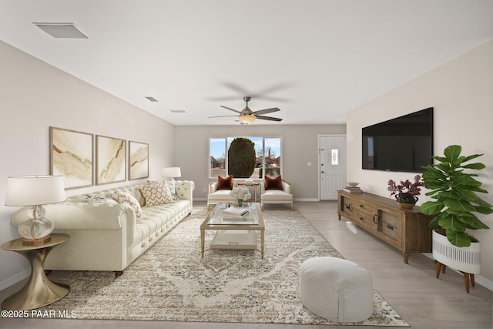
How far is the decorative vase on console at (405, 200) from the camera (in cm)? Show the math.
Edge pixels: (395, 198), (418, 198)
Real size: about 31.1 cm
Apparent size = 418 - 395 = 23 px
Focal length: about 220 px
Distance from the camera = focal length * real size / apparent size = 220 * 31.1 / 23 = 297.5 cm
